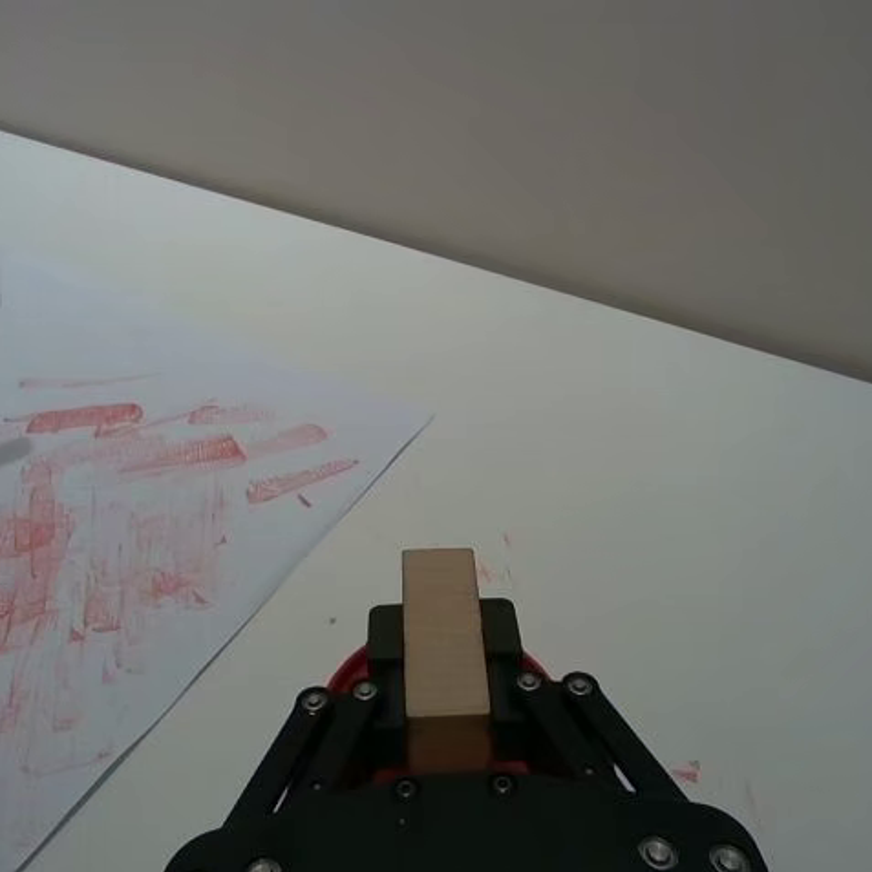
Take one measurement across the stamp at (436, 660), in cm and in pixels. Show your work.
Physical size ≈ 1.7 cm
Edges: (404, 662), (484, 658)
Size in pixels = √((484 - 404)² + (662 - 658)²) = 80 px
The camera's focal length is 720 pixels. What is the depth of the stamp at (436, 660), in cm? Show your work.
Depth = focal length · physical size / size in pixels = 720 · 1.7 / 80 = 15.3 cm
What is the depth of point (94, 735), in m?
0.179
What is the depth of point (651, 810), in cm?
10.2
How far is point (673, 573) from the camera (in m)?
0.227
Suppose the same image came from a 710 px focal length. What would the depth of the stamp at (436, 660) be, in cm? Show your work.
Depth = focal length · physical size / size in pixels = 710 · 1.7 / 80 = 15.1 cm
